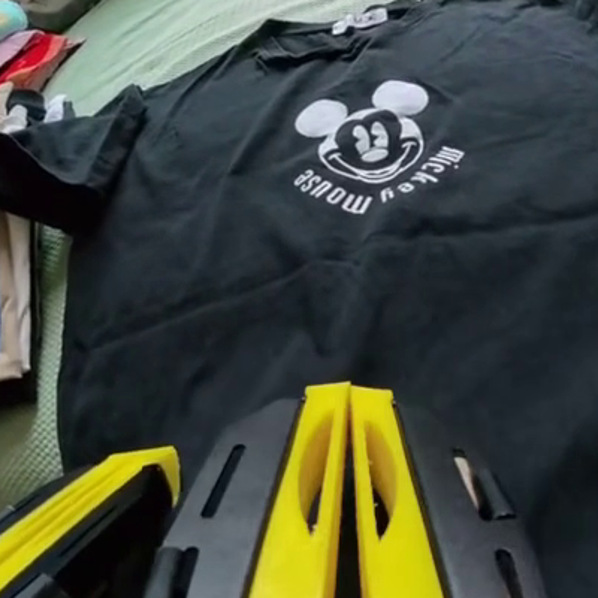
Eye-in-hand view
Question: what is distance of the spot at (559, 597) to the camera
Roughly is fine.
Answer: About 14 cm

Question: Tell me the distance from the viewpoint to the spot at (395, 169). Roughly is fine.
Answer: About 31 cm

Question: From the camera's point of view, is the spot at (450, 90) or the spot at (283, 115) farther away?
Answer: The spot at (283, 115)

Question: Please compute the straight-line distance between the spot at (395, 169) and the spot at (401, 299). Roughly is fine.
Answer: About 12 cm

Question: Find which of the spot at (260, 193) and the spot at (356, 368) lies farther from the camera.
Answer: The spot at (260, 193)

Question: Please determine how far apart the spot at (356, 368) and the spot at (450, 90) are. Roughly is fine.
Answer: About 26 cm

